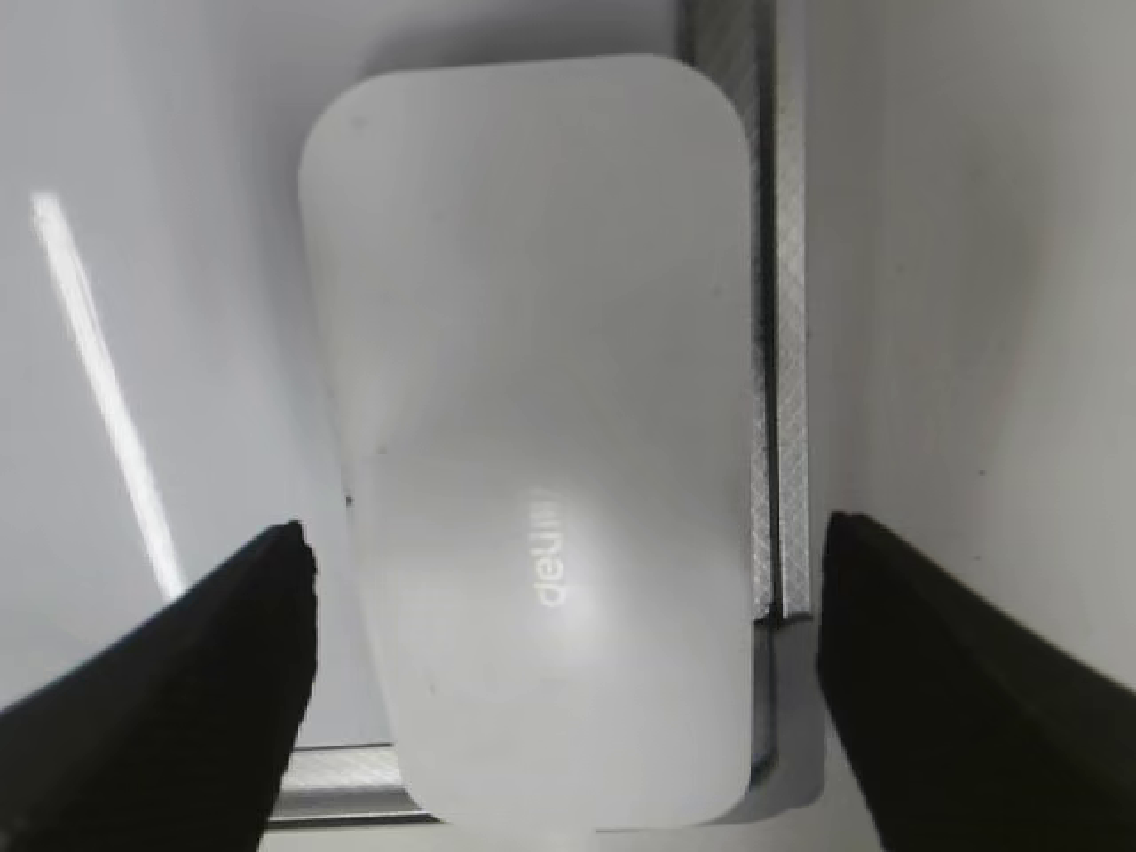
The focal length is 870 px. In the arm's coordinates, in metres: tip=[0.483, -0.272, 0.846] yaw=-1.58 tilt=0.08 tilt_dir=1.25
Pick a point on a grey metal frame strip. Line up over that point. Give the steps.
Grey metal frame strip: pixel (767, 357)
Going straight down, the gripper lands at: (570, 501)
Offset right in the image ≈ 0.035 m
Offset up in the image ≈ 0.013 m
Image right, in the arm's axes = (cos(yaw), sin(yaw)) = (cos(-1.58), sin(-1.58)) = (-0.009, -1.000)
Image up, in the arm's axes = (-sin(yaw), cos(yaw)) = (1.000, -0.009)
Move = offset right × image right + offset up × image up = 0.035 × (-0.009, -1.000) + 0.013 × (1.000, -0.009) = (0.013, -0.035) m
Goal = tip + move = (0.483, -0.272) + (0.013, -0.035) = (0.496, -0.307) m
Length of the move = √(0.013² + (-0.035)²) = 0.037 m
Lined up before the move (within 0.02 m)? 0.037 ≥ 0.02, so no
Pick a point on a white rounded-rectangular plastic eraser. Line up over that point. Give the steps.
White rounded-rectangular plastic eraser: pixel (535, 446)
Going straight down, the gripper lands at: (570, 501)
Offset right in the image ≈ -0.006 m
Offset up in the image ≈ 0.009 m
Image right, in the arm's axes = (cos(yaw), sin(yaw)) = (cos(-1.58), sin(-1.58)) = (-0.009, -1.000)
Image up, in the arm's axes = (-sin(yaw), cos(yaw)) = (1.000, -0.009)
Move = offset right × image right + offset up × image up = -0.006 × (-0.009, -1.000) + 0.009 × (1.000, -0.009) = (0.009, 0.006) m
Goal = tip + move = (0.483, -0.272) + (0.009, 0.006) = (0.492, -0.266) m
Length of the move = √(0.009² + 0.006²) = 0.011 m
Lined up before the move (within 0.02 m)? 0.011 < 0.02, so yes
